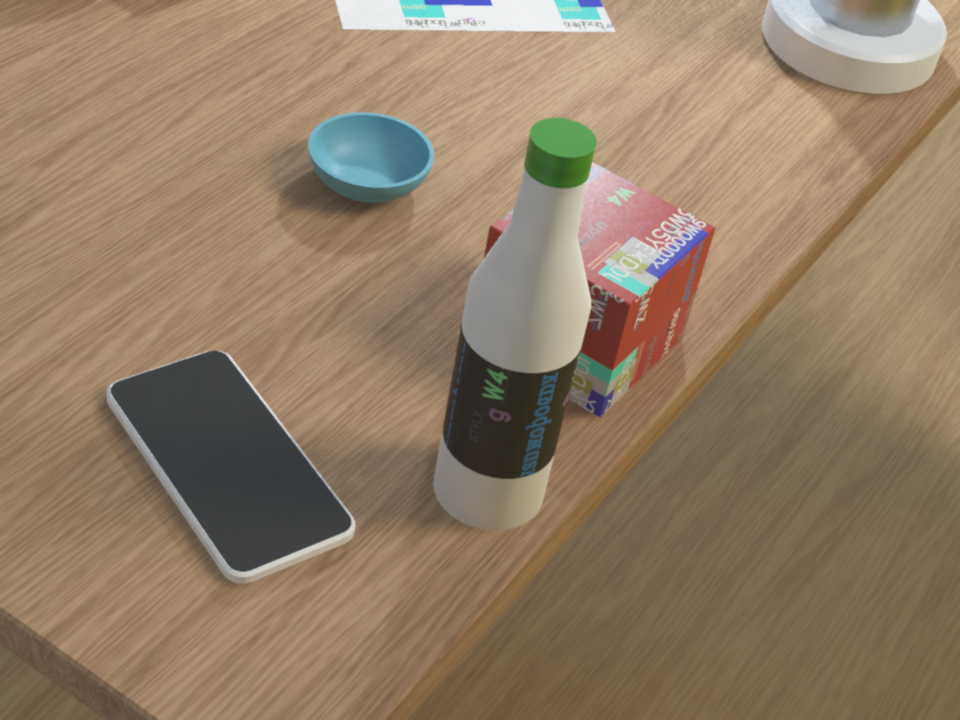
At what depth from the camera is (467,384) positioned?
0.794 m

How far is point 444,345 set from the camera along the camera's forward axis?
950 mm

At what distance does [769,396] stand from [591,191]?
1.265 meters

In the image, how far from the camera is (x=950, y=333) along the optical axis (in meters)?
2.301

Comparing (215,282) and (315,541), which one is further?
(215,282)

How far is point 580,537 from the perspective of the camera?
1920mm

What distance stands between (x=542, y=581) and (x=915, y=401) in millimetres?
639

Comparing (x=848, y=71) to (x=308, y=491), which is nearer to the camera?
(x=308, y=491)

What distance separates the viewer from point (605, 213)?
3.020 ft

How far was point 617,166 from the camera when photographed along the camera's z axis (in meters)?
1.107

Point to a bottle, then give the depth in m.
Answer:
(519,341), 0.759 m

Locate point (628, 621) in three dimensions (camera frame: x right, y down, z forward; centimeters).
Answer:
(16.9, 29.7, 183.7)

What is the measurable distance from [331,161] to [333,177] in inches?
1.87

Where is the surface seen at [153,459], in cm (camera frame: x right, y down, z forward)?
(-17.0, 5.2, 84.3)

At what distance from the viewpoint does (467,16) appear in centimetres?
122.2

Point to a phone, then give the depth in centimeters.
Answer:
(230, 466), 84.6 centimeters

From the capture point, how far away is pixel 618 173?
1101mm

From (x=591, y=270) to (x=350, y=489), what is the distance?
0.578ft

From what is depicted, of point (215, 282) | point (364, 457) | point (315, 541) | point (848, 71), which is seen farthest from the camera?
point (848, 71)
